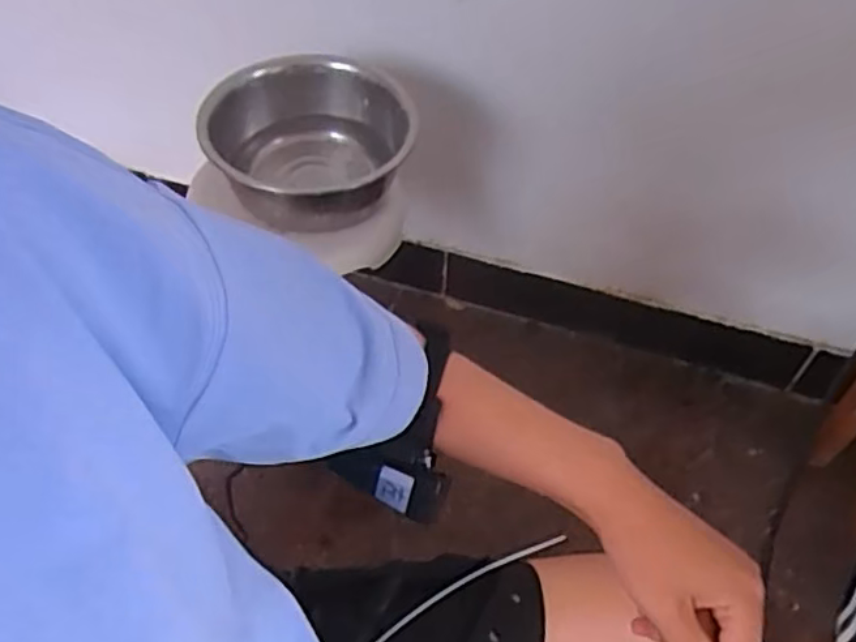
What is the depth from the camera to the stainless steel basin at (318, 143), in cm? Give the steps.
Edge pixels: (195, 131), (415, 131)
True span parallel to the image plane ≈ 27.7 cm
Apparent span = 415 - 195 = 220 px
Focal length ≈ 780 px
Distance from the camera = focal length × true span / apparent span = 780 × 27.7 / 220 = 98.2 cm
